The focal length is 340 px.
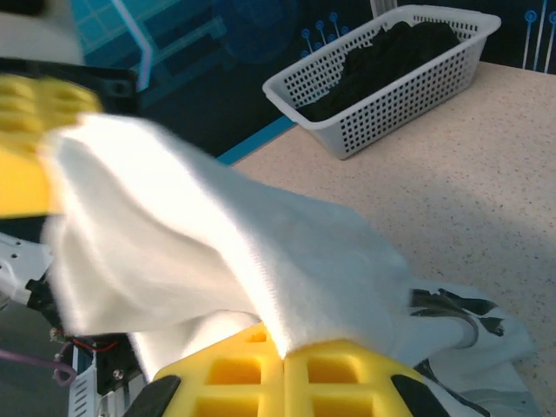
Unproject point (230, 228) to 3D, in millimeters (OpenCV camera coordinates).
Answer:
(-12, 4, 85)

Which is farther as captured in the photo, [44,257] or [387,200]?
[387,200]

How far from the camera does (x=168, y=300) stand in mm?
113

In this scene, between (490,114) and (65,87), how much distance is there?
584 millimetres

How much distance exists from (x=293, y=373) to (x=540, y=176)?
1.598 feet

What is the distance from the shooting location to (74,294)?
117 mm

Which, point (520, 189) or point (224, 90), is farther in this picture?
point (224, 90)

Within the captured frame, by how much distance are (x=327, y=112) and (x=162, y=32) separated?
34.2 cm

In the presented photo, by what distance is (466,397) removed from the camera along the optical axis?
276mm

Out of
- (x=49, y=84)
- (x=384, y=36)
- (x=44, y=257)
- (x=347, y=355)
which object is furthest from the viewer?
(x=384, y=36)

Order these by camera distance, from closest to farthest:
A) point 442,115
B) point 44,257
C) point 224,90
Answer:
1. point 44,257
2. point 442,115
3. point 224,90

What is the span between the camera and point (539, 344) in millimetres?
304

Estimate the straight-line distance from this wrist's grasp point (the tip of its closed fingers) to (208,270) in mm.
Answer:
31

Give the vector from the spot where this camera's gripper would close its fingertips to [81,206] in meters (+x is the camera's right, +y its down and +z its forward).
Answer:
(-0.060, -0.036, 0.008)

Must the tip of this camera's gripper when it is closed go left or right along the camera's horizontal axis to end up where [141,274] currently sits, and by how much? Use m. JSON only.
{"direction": "left", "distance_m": 0.045}

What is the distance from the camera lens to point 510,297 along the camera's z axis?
339mm

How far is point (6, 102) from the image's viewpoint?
11.9cm

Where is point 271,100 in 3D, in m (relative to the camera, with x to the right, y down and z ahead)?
(-0.014, -0.204, 0.619)

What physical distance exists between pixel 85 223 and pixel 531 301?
1.279 feet

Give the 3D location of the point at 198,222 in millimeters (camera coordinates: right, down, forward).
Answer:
(-21, 3, 90)

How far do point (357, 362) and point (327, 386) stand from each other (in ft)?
0.037

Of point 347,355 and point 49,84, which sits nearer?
point 347,355

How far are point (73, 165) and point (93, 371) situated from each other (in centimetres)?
48.4

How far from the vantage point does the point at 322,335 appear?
0.075m

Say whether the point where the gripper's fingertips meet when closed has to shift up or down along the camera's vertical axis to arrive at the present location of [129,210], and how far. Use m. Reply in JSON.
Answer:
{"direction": "up", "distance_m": 0.035}

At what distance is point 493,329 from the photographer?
299 millimetres

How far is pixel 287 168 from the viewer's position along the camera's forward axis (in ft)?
2.086
